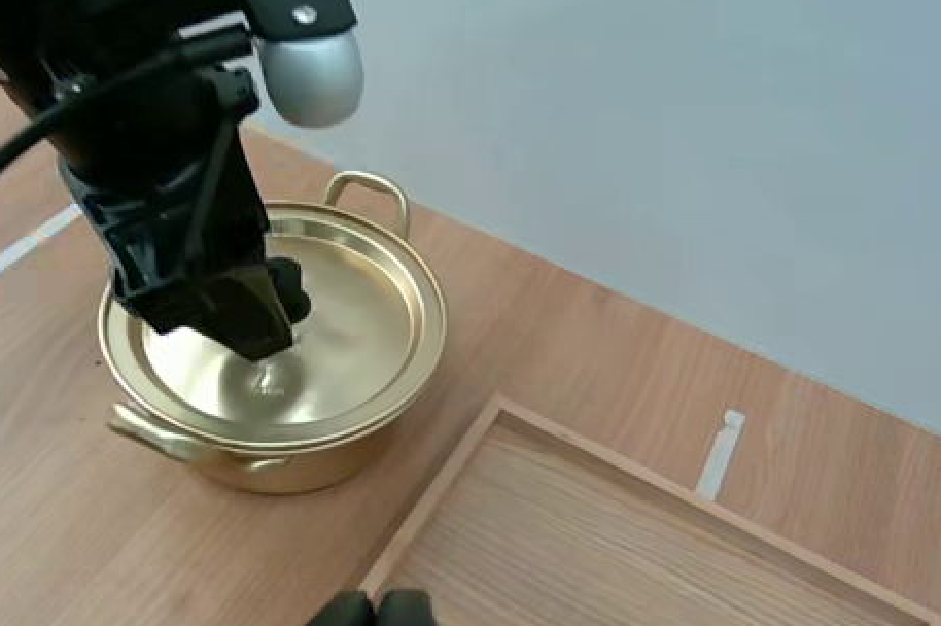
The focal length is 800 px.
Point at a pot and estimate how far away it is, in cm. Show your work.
Pixel: (289, 423)
Edge pixels: (109, 425), (437, 286)
Span in pixels = √((437 − 109)² + (425 − 286)²) = 356 px
True span ≈ 17.6 cm
Depth = focal length × true span ÷ span in pixels = 800 × 17.6 ÷ 356 = 39.6 cm
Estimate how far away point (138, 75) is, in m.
0.229
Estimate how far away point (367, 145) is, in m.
0.566
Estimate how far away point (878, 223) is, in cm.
42.9
